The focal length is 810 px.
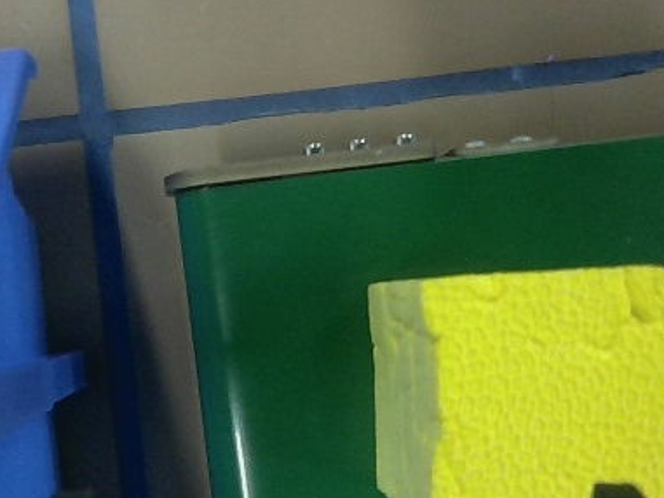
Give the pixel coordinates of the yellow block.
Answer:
(532, 408)

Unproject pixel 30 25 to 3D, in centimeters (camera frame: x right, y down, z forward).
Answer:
(-12.1, -9.0, 31.2)

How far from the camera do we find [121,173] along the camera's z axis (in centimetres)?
31.3

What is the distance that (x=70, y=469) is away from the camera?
30.7cm

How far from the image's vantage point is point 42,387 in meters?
0.251

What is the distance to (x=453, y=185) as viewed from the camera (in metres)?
0.255

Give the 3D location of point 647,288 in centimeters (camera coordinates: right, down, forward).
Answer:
(7.9, 1.0, 20.9)

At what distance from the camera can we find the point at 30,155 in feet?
1.021

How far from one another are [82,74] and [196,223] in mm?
105

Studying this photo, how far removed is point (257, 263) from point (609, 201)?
0.367 ft

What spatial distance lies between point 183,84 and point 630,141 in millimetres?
166

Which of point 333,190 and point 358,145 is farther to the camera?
point 358,145

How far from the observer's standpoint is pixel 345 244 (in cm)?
25.2

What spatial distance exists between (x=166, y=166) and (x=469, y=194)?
0.407ft

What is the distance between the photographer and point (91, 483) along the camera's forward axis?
1.007 ft

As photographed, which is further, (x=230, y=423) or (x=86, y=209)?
(x=86, y=209)

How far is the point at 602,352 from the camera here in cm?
20.6

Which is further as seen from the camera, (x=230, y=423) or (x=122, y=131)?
(x=122, y=131)
